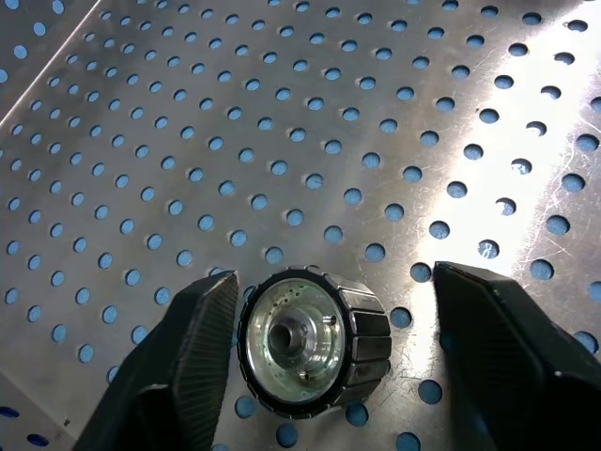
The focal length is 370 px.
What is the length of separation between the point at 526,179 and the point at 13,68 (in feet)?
0.768

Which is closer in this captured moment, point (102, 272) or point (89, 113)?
point (102, 272)

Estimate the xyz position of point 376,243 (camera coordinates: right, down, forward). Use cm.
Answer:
(2.3, 0.5, 11.6)

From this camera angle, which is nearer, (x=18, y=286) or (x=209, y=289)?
(x=209, y=289)

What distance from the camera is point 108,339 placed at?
12.7 centimetres

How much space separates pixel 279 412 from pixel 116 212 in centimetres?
10.4

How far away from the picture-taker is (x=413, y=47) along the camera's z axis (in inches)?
5.40

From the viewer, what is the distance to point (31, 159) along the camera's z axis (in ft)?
0.546

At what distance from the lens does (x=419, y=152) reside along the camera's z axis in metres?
0.123

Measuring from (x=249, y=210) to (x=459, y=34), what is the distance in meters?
0.101

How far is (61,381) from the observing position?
12.5 centimetres

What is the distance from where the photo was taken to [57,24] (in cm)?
18.8

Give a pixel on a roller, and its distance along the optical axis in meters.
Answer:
(315, 343), 0.085 meters

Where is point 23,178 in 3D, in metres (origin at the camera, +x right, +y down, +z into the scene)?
(-0.125, -0.022, 0.163)

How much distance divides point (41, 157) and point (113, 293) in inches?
3.21

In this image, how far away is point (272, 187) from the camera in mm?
133

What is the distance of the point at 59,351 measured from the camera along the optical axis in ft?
0.426

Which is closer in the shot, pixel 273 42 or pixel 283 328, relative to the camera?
pixel 283 328
